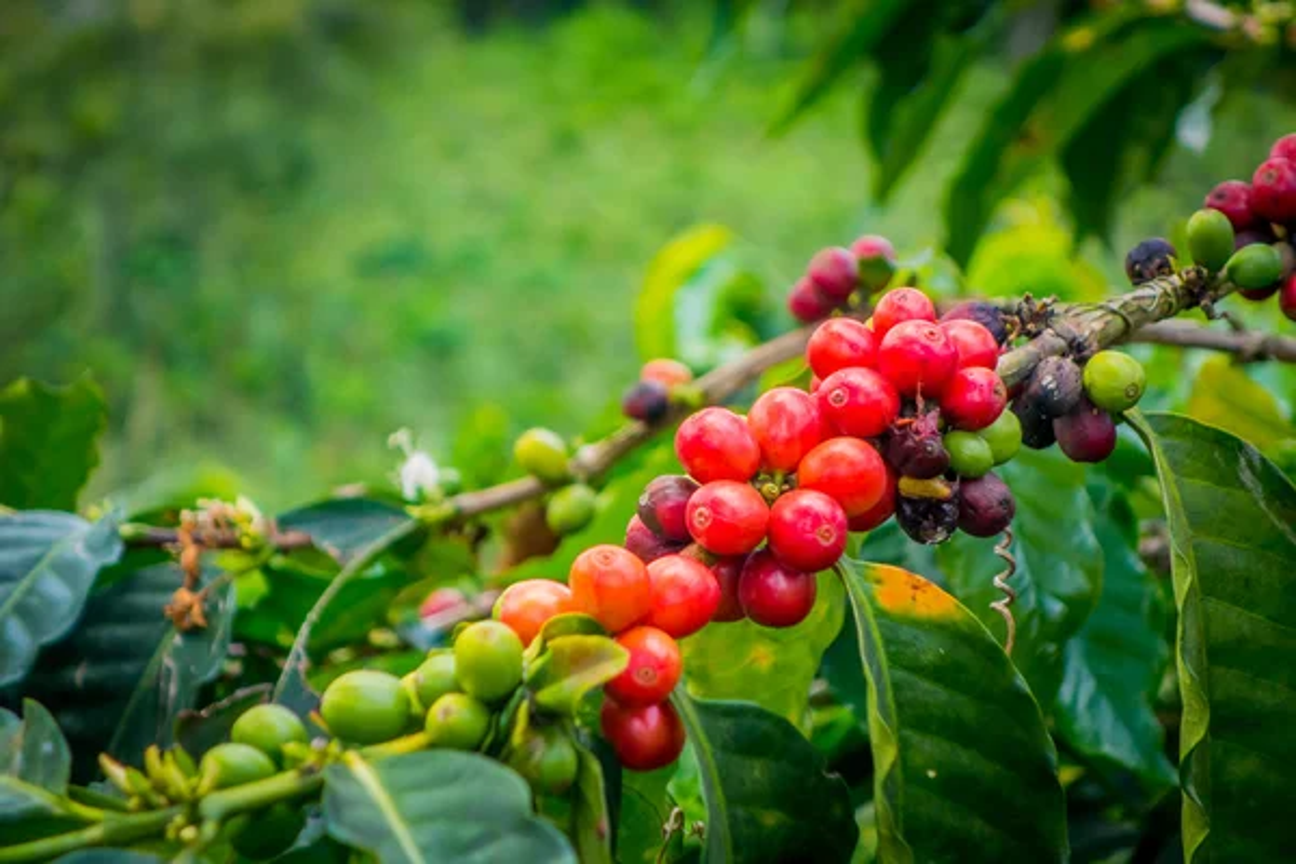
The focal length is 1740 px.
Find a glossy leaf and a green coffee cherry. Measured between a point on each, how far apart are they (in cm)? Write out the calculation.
Glossy leaf: pixel (1117, 662), depth ≈ 40.2 cm
Green coffee cherry: pixel (366, 707), depth ≈ 27.1 cm
Gap across the image ≈ 15.3 cm
Depth gap = 40.2 - 27.1 = 13.1 cm
Straight-line distance = sqrt(gap across the image^2 + depth gap^2) = sqrt(15.3^2 + 13.1^2) = 20.1 cm
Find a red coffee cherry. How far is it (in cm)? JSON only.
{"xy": [718, 446], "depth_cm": 29.7}
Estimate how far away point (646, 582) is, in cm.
28.6
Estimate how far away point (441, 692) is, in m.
0.279
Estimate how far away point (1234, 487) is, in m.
0.319
